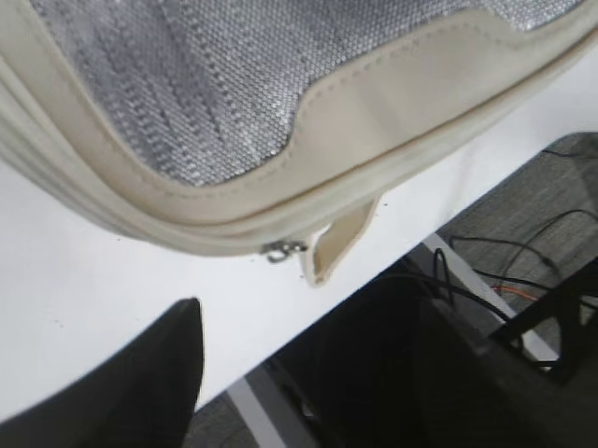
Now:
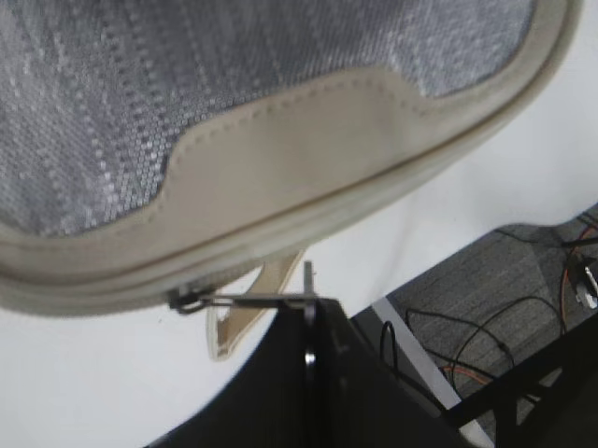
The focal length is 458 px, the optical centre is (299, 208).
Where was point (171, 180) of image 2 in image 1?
[298, 131]
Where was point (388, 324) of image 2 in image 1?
[438, 252]
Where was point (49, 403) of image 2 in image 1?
hidden
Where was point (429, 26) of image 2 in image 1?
out of view
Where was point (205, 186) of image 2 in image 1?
[326, 133]
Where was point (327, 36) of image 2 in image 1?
out of view
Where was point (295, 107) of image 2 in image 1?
[400, 55]
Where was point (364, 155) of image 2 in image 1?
[464, 92]
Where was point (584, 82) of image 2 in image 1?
out of view
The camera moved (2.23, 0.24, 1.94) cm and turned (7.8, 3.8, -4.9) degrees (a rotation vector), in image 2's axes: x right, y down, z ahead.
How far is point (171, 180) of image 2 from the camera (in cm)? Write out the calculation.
Same point in image 1: (298, 131)
Lens distortion: small
With the camera's turn undone = (298, 131) rotated by (-7.8, -3.8, 4.9) degrees = (272, 193)
Disparity in x = 272 - 171 = 101 px
Pixels from centre = 272 - 299 = -27 px
Depth = (focal length × move right - pixels from centre × move ahead) / disparity = (458 × 2.23 - (-27) × 1.94) / 101 = (1021.34 - (-52.38)) / 101 = 1073.72 / 101 = 10.6 cm
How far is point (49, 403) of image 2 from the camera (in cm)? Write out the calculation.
Same point in image 1: hidden, so can't triangulate
Depth ≈ 23.6 cm
